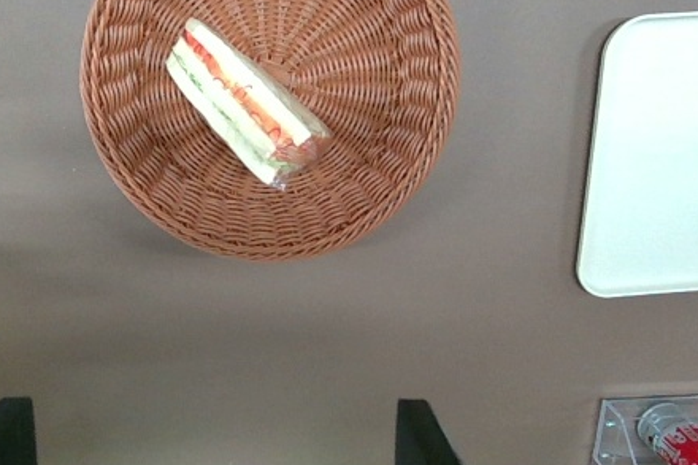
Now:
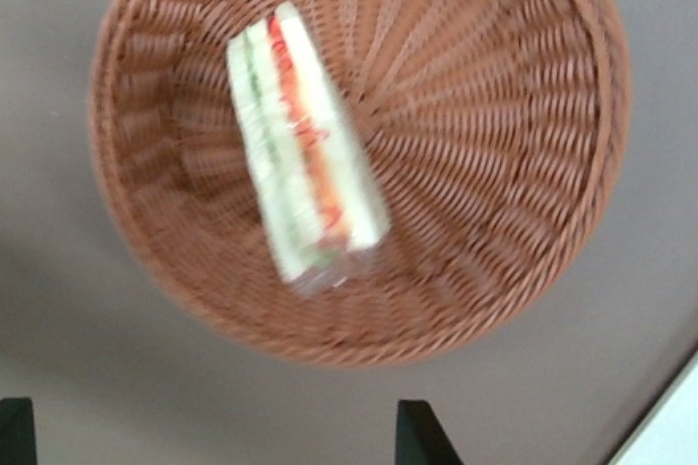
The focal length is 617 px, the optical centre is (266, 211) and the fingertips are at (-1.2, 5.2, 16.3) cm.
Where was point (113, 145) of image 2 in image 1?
[123, 165]
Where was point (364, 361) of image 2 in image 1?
[360, 230]
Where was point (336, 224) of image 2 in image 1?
[281, 135]
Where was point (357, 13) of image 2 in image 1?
[239, 3]
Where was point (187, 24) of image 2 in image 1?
[134, 64]
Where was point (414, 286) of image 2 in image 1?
[372, 166]
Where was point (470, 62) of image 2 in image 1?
out of view
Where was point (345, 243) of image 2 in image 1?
[292, 144]
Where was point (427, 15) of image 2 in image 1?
out of view
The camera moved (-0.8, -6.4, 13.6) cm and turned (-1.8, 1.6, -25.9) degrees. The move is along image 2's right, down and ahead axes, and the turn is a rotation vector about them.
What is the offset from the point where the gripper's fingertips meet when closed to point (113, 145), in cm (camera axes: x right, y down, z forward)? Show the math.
In image 1: (123, 165)
Lens distortion: small
Corrected for the turn = (123, 165) rotated by (1.8, -1.6, 25.9) degrees = (144, 83)
Disparity in y = 83 - 145 = -62 px
Pixels from centre = 83 - 211 = -128 px
Depth = (focal length * move down - pixels from centre * move ahead) / disparity = (617 * (-6.4) - (-128) * 13.6) / (-62) = (-3948.8 - (-1740.8)) / (-62) = -2208 / (-62) = 35.6 cm
Right of the camera = (x - centre x) * depth / focal length = (113 - 266) * 35.6 / 617 = -8.8 cm
Down from the camera = (y - centre y) * depth / focal length = (145 - 211) * 35.6 / 617 = -3.8 cm
Offset = (right, down, depth) - fingertips = (-8.8, -3.8, 35.6) - (-1.2, 5.2, 16.3) = (-7.6, -9.0, 19.3) cm
Between the fingers? no
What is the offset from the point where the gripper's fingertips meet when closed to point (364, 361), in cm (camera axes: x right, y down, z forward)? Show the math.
In image 1: (360, 230)
Lens distortion: small
Corrected for the turn = (360, 230) rotated by (1.8, -1.6, 25.9) degrees = (330, 246)
Disparity in y = 246 - 361 = -115 px
Pixels from centre = 246 - 211 = 35 px
Depth = (focal length * move down - pixels from centre * move ahead) / disparity = (617 * (-6.4) - 35 * 13.6) / (-115) = (-3948.8 - 476) / (-115) = -4424.8 / (-115) = 38.5 cm
Right of the camera = (x - centre x) * depth / focal length = (364 - 266) * 38.5 / 617 = 6.1 cm
Down from the camera = (y - centre y) * depth / focal length = (361 - 211) * 38.5 / 617 = 9.4 cm
Offset = (right, down, depth) - fingertips = (6.1, 9.4, 38.5) - (-1.2, 5.2, 16.3) = (7.3, 4.2, 22.2) cm
Between the fingers? no
